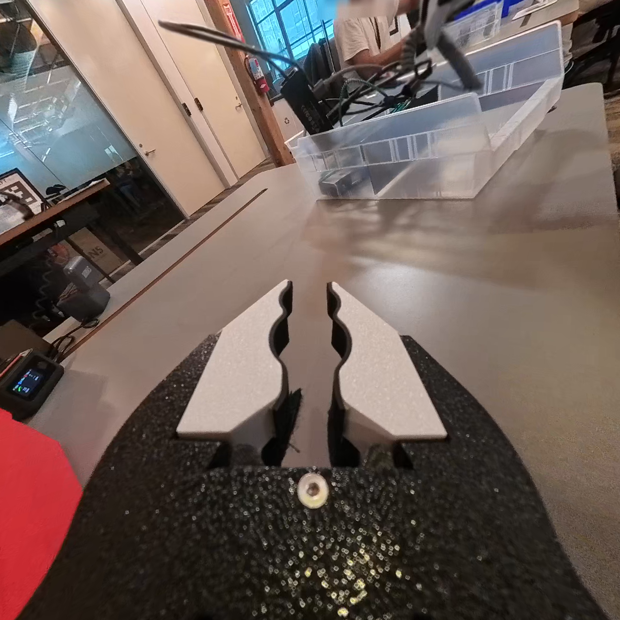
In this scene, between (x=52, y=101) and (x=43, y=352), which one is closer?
(x=43, y=352)

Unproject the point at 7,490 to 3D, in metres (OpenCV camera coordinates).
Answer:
(-0.161, 0.096, 0.138)

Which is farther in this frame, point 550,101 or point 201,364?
point 550,101

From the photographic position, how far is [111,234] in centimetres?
173.3

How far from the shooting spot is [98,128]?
3057 millimetres

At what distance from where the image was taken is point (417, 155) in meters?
0.295

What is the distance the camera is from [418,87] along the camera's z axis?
35.4 centimetres

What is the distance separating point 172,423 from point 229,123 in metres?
5.387

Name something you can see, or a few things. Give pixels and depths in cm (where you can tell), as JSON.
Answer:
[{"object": "grey table", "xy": [470, 335], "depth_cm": 18.0}, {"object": "clear plastic bin", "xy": [436, 157]}]

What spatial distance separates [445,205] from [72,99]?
171.51 inches

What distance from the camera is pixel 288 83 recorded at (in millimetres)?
337

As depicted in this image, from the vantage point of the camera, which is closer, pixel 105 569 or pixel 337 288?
pixel 105 569

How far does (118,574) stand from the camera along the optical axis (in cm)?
4.0

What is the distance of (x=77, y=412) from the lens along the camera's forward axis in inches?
11.38

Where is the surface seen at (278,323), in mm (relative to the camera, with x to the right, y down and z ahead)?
(-12, 5, 100)

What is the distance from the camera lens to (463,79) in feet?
1.092

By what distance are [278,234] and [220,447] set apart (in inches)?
15.74

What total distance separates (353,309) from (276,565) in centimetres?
8.3
